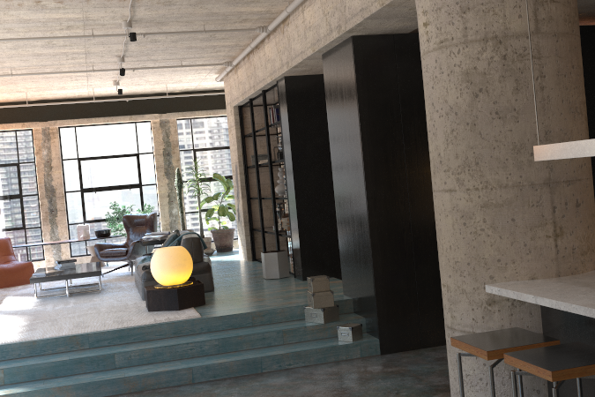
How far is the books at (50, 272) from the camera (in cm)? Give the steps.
Endpoints: (34, 272), (63, 272)
Real span ≈ 39.9 cm
Span in pixels = 63 - 34 = 29 px
Focal length ≈ 780 px
Depth = focal length × real span / span in pixels = 780 × 39.9 / 29 = 1073.2 cm
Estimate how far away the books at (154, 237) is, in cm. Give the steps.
Endpoints: (141, 238), (167, 237)
Real span ≈ 38.1 cm
Span in pixels = √((167 - 141)² + (238 - 237)²) = 26 px
Depth = focal length × real span / span in pixels = 780 × 38.1 / 26 = 1143.0 cm
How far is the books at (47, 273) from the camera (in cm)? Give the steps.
Endpoints: (34, 273), (63, 273)
Real span ≈ 39.1 cm
Span in pixels = 63 - 34 = 29 px
Depth = focal length × real span / span in pixels = 780 × 39.1 / 29 = 1051.7 cm
